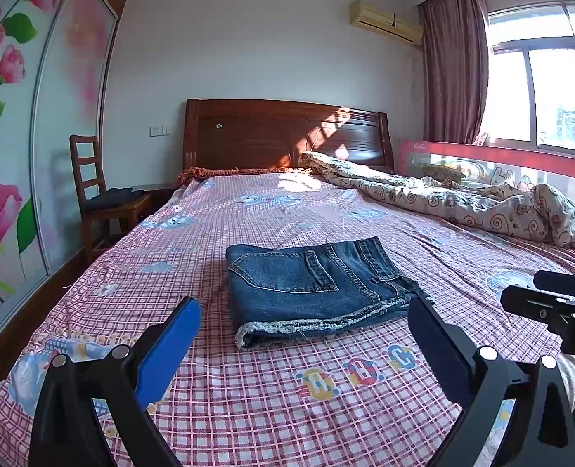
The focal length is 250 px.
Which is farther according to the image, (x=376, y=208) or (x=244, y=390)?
(x=376, y=208)

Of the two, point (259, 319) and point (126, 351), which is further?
point (259, 319)

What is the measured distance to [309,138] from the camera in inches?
77.46

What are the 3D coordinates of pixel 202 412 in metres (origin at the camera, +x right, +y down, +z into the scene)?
(-0.071, 0.144, 0.159)

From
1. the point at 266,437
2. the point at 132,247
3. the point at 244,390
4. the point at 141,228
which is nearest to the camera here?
the point at 266,437

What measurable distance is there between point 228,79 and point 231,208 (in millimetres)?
1449

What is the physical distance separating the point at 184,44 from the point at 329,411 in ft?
7.74

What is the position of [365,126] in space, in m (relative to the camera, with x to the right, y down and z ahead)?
(0.696, -0.975, 2.086)

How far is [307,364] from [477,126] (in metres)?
2.31

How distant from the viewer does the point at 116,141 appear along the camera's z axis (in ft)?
5.34

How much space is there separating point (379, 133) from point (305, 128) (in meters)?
0.74

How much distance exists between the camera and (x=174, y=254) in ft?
1.54

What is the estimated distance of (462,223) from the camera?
719 mm

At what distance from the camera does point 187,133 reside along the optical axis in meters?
1.69

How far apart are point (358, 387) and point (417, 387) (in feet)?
0.19

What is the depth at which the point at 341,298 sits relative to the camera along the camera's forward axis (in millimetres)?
295

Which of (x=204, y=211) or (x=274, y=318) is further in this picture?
(x=204, y=211)

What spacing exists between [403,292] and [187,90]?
6.791 ft

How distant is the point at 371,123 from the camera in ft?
6.89

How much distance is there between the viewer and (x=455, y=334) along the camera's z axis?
70 millimetres

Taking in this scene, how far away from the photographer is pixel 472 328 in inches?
9.64

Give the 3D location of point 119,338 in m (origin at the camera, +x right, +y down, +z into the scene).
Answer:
(-0.192, 0.119, 0.224)

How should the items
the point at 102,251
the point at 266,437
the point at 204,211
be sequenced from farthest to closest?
the point at 102,251, the point at 204,211, the point at 266,437
